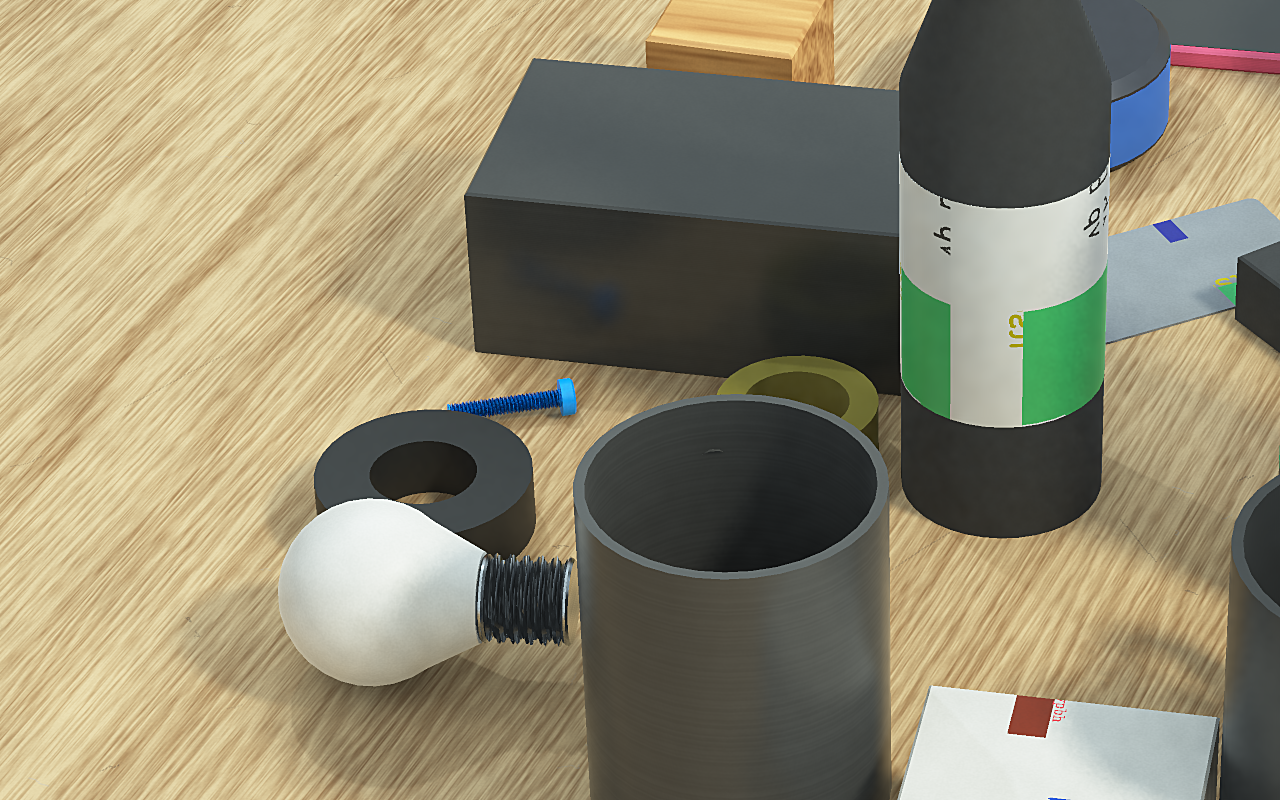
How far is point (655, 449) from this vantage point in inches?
47.69

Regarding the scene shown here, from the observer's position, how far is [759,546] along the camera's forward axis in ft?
4.055

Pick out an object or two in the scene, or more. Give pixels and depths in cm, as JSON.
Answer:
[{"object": "bolt", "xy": [524, 402], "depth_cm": 138.0}, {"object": "bulb", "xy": [411, 594], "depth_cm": 124.8}]

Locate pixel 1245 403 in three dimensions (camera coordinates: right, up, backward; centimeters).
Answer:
(18.6, -0.1, -137.8)

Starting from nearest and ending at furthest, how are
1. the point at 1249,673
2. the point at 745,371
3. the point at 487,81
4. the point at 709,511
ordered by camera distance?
the point at 1249,673 < the point at 709,511 < the point at 745,371 < the point at 487,81

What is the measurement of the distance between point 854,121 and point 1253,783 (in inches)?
12.88

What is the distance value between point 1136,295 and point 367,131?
10.89 inches

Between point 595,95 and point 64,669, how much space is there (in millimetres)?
268

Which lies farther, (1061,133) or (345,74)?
(345,74)

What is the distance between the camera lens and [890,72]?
1.549 metres

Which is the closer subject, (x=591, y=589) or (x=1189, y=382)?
(x=591, y=589)

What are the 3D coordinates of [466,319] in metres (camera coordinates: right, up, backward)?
(-0.055, 0.026, -1.432)

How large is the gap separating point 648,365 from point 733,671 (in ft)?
0.841

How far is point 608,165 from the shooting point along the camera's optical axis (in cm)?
139.2

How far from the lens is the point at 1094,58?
1.257m

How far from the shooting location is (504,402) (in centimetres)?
138.0

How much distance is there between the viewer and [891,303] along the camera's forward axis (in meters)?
1.368

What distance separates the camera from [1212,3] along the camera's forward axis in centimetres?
156.3
